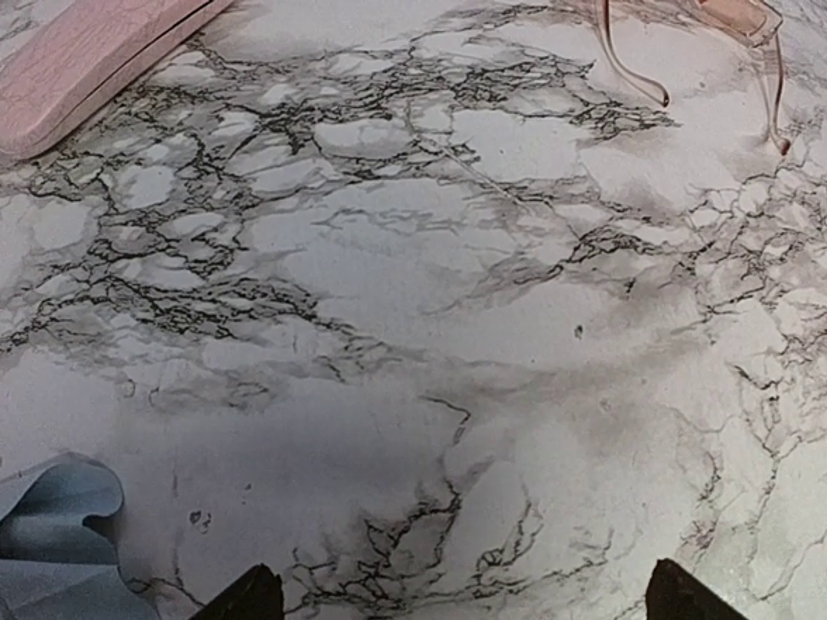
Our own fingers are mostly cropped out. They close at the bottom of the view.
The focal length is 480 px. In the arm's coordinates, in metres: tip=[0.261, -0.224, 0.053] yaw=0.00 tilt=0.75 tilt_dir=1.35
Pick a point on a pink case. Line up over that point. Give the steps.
Pink case: at (101, 42)
Spot straight below the gripper: (435, 562)
Error right in the picture ≈ -0.154 m
Error up in the picture ≈ 0.194 m
Picture right, in the arm's axes = (cos(yaw), sin(yaw)) = (cos(0.00), sin(0.00)) = (1.000, 0.000)
Picture up, in the arm's axes = (-sin(yaw), cos(yaw)) = (0.000, 1.000)
Move = error right × picture right + error up × picture up = -0.154 × (1.000, 0.000) + 0.194 × (0.000, 1.000) = (-0.154, 0.194) m
Goal = tip + move = (0.261, -0.224) + (-0.154, 0.194) = (0.107, -0.030) m
Distance to move = √((-0.154)² + 0.194²) = 0.248 m
Already lined up (within 0.02 m)? 0.248 ≥ 0.02, so no
